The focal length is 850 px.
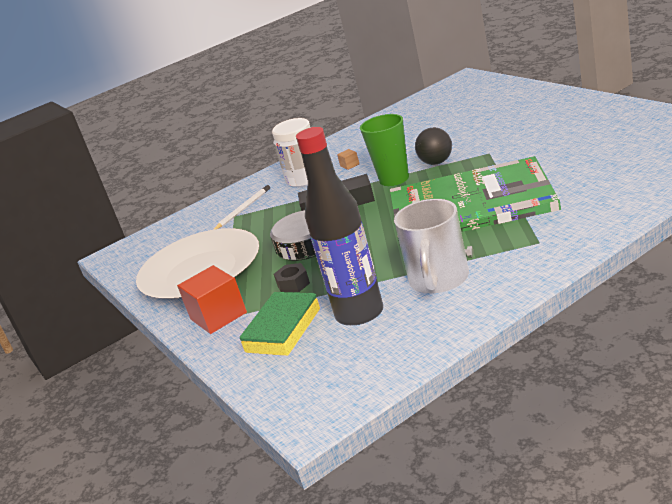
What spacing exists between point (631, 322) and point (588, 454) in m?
0.49

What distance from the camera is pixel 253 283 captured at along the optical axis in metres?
1.12

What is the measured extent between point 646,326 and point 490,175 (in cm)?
119.9

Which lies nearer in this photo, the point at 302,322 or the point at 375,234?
the point at 302,322

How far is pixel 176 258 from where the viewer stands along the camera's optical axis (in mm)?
1219

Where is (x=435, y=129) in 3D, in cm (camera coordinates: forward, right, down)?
(127.0, 14.9, -18.4)

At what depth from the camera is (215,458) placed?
2160 mm

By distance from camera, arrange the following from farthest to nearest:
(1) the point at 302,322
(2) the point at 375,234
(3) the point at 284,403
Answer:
(2) the point at 375,234 > (1) the point at 302,322 > (3) the point at 284,403

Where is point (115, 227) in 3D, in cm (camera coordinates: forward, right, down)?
(265.0, -69.0, -7.7)

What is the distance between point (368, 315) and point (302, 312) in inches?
3.04

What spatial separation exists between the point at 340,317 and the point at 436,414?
1.19 metres

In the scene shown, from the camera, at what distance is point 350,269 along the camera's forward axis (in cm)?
94.2

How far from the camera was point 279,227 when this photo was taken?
3.816 ft

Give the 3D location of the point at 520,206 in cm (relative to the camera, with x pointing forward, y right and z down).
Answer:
(109.5, 23.8, -5.9)

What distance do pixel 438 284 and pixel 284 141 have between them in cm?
42.7

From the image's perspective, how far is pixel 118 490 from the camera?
2.15m

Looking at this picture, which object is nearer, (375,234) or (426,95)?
(375,234)

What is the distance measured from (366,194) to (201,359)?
1.236 ft

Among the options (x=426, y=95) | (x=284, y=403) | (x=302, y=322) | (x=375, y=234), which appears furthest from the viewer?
(x=426, y=95)

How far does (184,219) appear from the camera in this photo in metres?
1.35

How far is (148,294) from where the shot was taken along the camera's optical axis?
1124 mm

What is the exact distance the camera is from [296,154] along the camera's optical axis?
1310 mm
